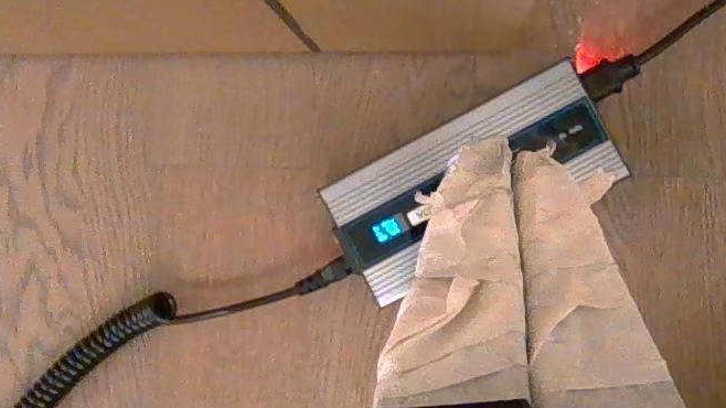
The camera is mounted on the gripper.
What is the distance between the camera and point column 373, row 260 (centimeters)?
54.4
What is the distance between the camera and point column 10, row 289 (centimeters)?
63.2
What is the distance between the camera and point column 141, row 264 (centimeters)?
61.9
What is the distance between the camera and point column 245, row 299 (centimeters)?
61.0
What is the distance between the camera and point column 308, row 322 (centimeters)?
60.5
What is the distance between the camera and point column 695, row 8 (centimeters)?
56.7
